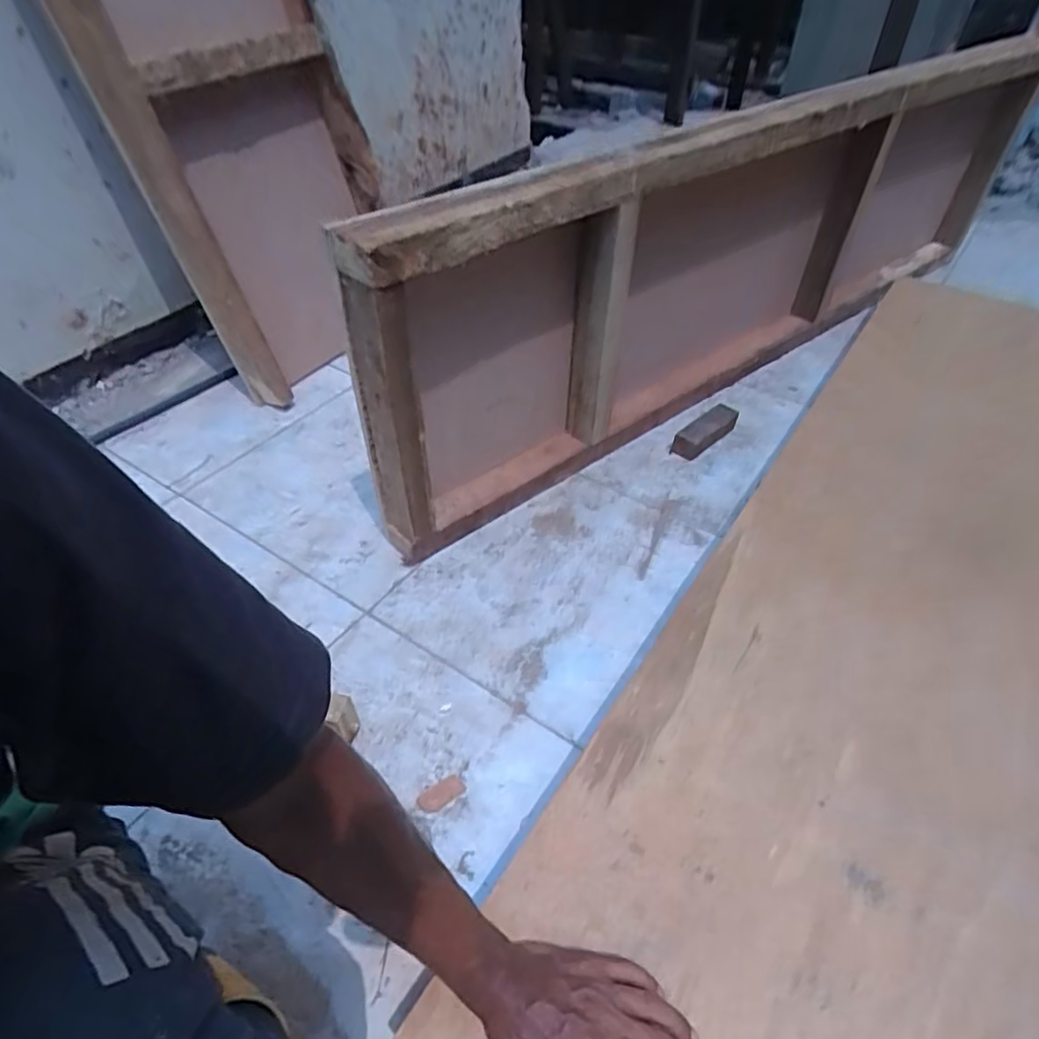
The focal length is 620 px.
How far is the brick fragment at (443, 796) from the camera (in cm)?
64.5
